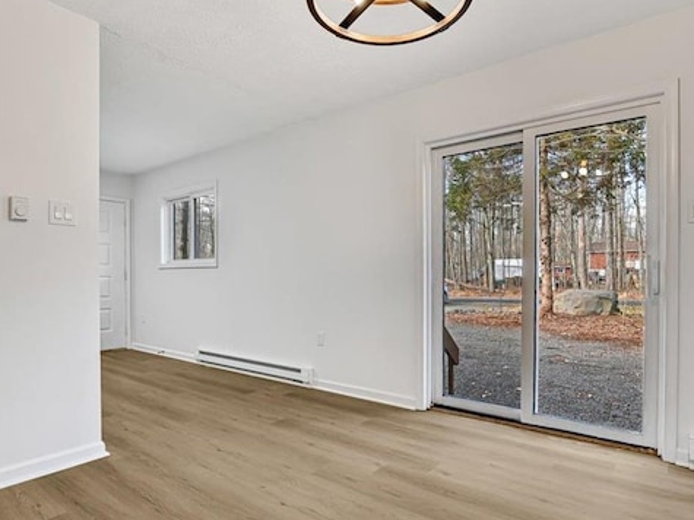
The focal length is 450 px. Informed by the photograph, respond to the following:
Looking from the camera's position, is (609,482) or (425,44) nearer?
(609,482)

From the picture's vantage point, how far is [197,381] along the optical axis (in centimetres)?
419

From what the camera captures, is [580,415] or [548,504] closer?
[548,504]

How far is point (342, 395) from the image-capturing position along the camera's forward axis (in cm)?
375

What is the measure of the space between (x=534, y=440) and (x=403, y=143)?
224cm

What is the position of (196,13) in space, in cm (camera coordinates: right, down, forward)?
(-80, -131, 247)

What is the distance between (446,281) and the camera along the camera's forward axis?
3.35m

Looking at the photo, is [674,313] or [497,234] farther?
[497,234]

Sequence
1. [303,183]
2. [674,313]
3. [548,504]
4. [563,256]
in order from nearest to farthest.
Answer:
1. [548,504]
2. [674,313]
3. [563,256]
4. [303,183]

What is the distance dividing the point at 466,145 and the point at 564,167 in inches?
27.3

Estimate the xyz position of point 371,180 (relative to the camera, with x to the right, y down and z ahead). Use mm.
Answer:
(202, -636, 3648)

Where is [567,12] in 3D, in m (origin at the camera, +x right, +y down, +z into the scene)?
(1.17, -1.31, 2.43)

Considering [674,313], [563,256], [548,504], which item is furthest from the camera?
[563,256]

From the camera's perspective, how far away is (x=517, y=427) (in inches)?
114

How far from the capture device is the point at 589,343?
2.76 m

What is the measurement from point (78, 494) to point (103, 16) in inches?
95.5

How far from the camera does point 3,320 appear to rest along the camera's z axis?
216 centimetres

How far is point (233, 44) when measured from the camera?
280 cm

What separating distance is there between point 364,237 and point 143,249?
12.3ft

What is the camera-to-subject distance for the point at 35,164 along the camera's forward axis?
90.3 inches

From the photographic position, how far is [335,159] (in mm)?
3906

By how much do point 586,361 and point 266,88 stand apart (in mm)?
2912

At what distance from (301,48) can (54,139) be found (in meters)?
1.48
